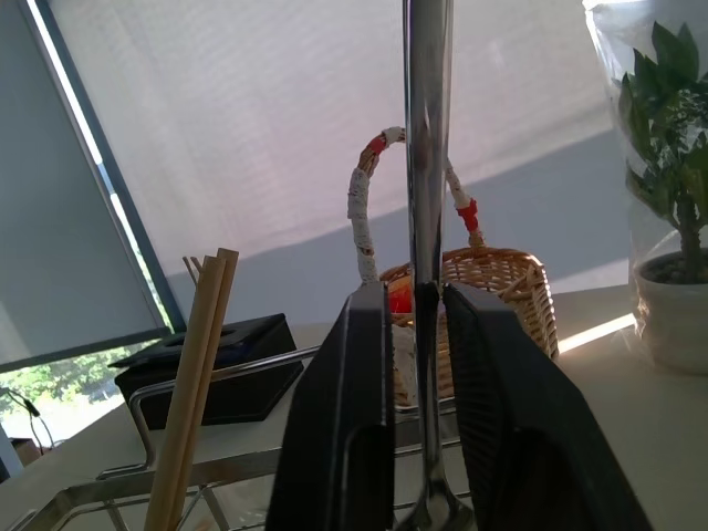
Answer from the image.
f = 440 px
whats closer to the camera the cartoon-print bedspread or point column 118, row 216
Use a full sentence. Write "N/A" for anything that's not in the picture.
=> N/A
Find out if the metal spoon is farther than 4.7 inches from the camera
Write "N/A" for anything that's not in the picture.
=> No.
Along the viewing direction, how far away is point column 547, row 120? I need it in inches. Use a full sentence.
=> The distance between the lens and point column 547, row 120 is 27.0 inches.
